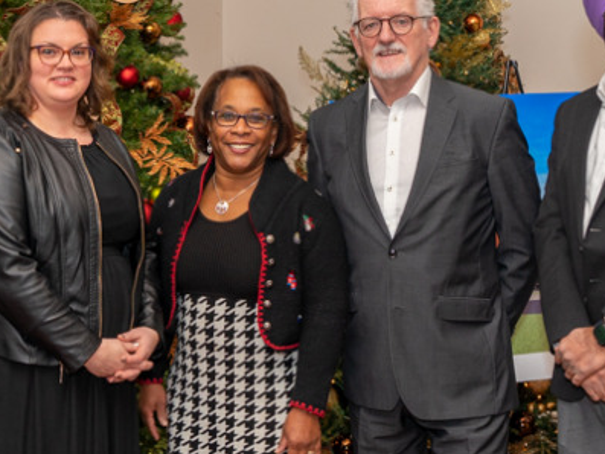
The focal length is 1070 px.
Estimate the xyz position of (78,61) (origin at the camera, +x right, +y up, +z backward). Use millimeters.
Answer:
(-516, 383, -2420)

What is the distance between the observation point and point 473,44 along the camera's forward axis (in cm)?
425

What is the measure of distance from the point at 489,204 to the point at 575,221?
0.20 meters

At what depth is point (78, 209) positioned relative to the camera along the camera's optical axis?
7.74ft

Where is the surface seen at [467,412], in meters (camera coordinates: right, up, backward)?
(0.37, -0.43, -2.55)

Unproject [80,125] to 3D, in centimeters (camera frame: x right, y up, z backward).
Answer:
(-53, 24, -252)

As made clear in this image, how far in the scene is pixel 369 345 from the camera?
8.57 ft

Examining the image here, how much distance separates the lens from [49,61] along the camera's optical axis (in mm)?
2392

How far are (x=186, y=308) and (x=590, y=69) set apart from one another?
13.0ft

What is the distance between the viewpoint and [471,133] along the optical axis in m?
2.58

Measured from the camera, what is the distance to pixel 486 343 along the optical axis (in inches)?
101

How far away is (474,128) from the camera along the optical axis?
2.59 m

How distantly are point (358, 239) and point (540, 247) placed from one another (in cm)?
41

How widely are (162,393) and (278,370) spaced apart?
1.15ft

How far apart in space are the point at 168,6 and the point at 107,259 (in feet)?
4.69

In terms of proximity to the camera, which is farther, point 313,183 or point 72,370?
point 313,183

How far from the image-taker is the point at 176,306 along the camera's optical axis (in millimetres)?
2602

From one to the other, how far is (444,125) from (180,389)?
2.92 ft

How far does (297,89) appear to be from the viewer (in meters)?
6.70
